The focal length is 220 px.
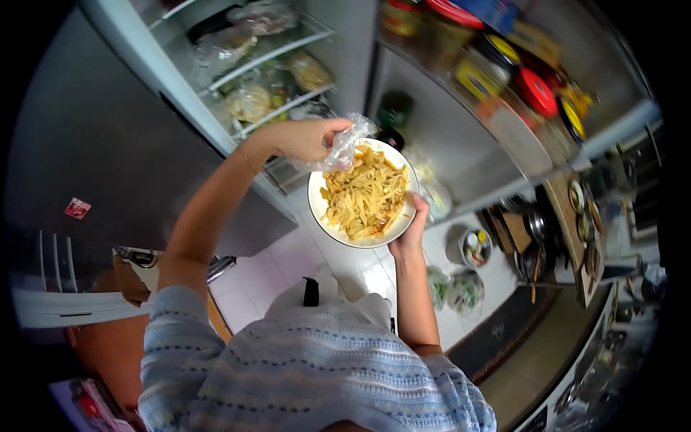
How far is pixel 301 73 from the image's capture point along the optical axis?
0.700m

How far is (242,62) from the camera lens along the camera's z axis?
46.6 centimetres

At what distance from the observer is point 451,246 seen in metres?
1.365

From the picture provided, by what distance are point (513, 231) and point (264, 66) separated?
1.597 m

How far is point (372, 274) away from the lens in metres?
1.352

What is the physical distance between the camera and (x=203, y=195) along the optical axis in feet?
0.816

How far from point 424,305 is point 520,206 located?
104.0cm

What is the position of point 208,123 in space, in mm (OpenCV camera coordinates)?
(-295, -213, 407)

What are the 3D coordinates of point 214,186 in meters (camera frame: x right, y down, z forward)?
(-0.160, -0.039, 0.253)

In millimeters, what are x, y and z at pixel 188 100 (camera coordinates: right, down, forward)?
(-297, -230, 318)

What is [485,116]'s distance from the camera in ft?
0.772

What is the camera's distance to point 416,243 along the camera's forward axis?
0.358 m

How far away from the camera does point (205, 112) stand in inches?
14.99

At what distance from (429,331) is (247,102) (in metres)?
0.850

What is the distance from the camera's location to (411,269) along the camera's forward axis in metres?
0.372

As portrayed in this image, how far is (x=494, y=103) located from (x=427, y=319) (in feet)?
1.255

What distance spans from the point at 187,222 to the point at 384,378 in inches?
12.07
